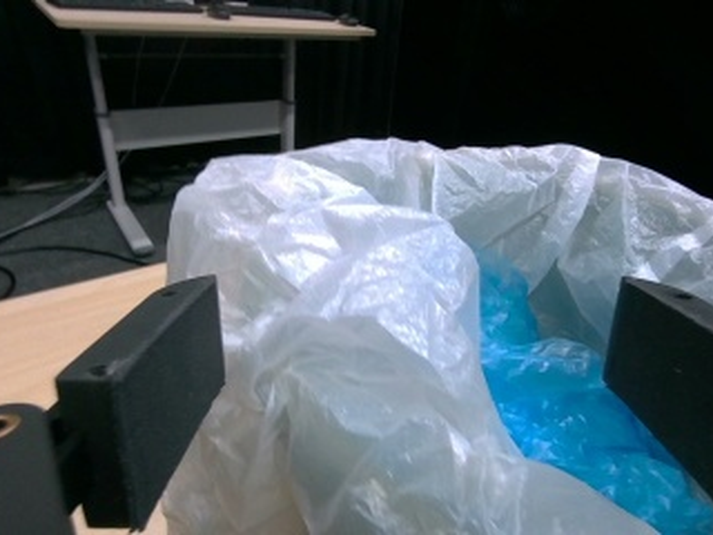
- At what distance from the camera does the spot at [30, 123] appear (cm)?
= 191.6
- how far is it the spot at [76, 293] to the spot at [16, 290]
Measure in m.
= 1.321
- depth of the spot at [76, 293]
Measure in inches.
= 17.7
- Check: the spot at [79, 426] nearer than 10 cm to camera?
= yep
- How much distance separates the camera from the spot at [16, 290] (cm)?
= 150.9
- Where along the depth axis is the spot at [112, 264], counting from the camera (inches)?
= 65.8
